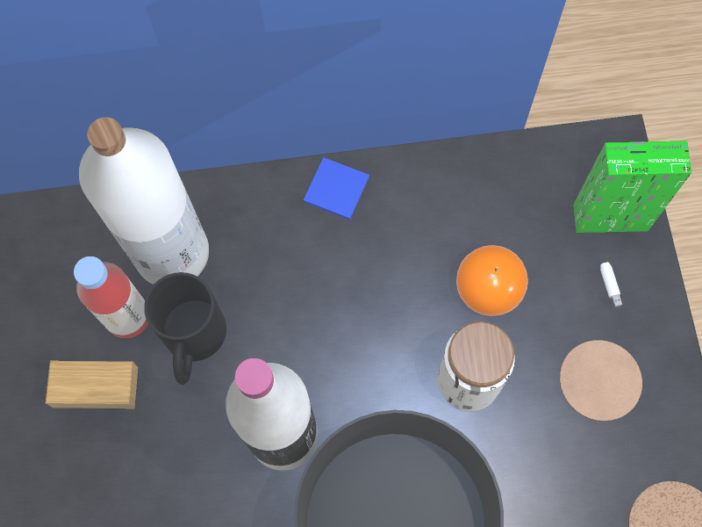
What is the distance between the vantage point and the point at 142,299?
1.109 metres

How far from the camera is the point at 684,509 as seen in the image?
3.464 ft

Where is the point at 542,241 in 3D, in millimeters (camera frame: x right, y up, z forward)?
(222, 26, 1159)

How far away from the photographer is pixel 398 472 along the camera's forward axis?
3.521 feet

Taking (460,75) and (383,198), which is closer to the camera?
(383,198)

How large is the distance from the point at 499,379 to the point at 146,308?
37.0 cm

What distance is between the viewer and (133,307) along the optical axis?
3.504ft

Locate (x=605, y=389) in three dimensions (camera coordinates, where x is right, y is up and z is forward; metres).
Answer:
(0.279, -0.138, 1.098)

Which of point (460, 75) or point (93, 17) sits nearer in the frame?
point (93, 17)

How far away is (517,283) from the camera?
1076mm

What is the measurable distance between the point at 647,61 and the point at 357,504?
5.205 feet

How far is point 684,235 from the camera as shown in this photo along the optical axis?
7.103 feet

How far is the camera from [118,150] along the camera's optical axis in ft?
2.877

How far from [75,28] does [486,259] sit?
71.7 centimetres

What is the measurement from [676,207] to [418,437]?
4.303 ft

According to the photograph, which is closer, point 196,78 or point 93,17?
point 93,17

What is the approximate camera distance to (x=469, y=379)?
38.34 inches
